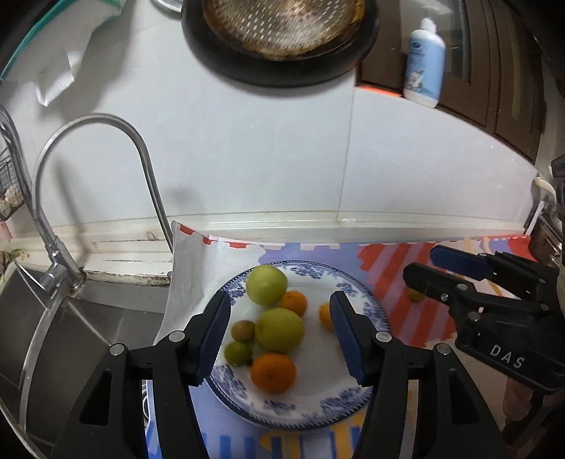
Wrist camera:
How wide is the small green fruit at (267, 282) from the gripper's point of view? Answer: 44 mm
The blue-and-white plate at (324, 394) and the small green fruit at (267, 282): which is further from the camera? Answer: The small green fruit
